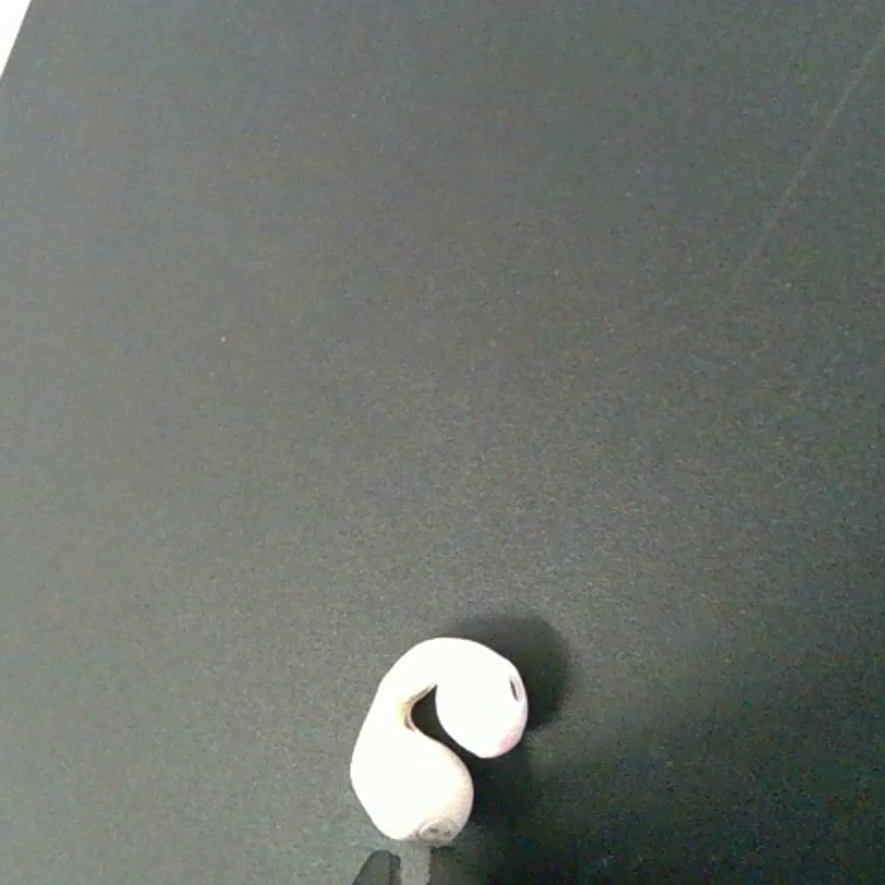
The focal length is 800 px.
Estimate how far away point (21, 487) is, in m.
0.21
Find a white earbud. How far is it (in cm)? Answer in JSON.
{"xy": [410, 775], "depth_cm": 10.8}
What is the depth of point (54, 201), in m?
0.22
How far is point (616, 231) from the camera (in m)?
0.11
